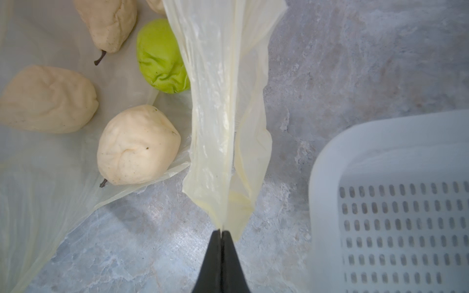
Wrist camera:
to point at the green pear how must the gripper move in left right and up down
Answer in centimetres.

Lining up the fingers on the green pear means moving them 6.4 cm to the left and 8.9 cm up.

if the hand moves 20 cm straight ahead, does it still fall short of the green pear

nope

